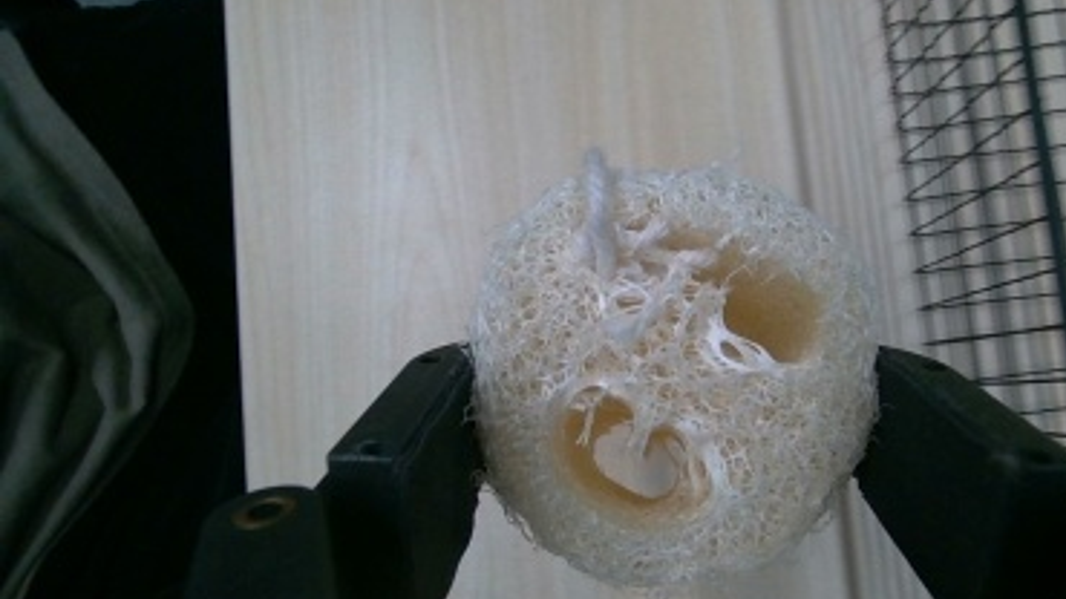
(1) Hey, how wide's the loofah in centimetres?
Solution: About 5.7 cm
(2) From where this photo was taken, how far away is the loofah in centimetres?
Solution: About 8.4 cm
